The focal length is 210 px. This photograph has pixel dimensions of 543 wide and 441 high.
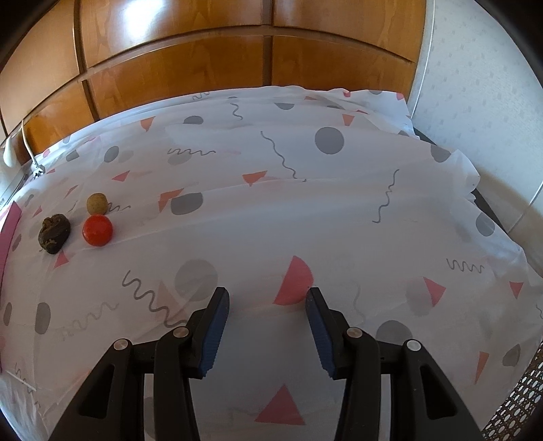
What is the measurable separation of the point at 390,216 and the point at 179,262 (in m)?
0.184

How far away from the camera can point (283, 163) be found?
215 millimetres

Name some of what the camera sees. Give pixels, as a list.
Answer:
- white textured wall (482, 85)

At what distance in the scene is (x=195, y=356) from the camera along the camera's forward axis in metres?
0.065

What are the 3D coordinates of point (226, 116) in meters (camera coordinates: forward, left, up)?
(0.255, 0.057, 0.169)

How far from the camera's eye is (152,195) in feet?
0.601

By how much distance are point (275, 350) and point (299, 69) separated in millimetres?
462

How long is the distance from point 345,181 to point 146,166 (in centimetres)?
23.1

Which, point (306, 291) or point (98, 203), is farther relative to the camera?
point (98, 203)

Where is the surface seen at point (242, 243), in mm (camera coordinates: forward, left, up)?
(150, 18, -5)

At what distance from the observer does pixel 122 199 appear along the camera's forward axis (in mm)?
181

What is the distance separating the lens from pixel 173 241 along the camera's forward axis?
0.150m

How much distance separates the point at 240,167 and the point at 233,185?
0.032m

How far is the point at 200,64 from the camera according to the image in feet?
0.917

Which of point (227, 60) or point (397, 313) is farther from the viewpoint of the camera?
point (227, 60)

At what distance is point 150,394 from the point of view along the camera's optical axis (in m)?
0.082

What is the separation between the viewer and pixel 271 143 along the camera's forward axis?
0.215 metres

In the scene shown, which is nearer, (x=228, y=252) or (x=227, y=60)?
(x=228, y=252)
